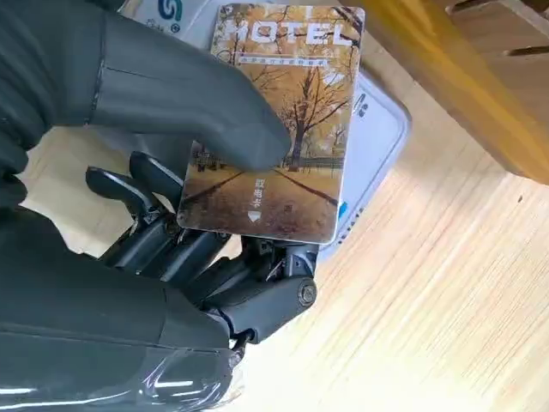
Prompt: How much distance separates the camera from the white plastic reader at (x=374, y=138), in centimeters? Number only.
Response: 17.9

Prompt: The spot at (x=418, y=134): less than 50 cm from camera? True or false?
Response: True

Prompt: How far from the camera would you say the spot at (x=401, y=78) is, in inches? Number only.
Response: 7.7

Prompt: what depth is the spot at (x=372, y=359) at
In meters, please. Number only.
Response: 0.230

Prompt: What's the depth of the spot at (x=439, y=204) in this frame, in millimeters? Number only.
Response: 218

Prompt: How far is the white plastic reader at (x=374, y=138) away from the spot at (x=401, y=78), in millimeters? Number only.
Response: 43

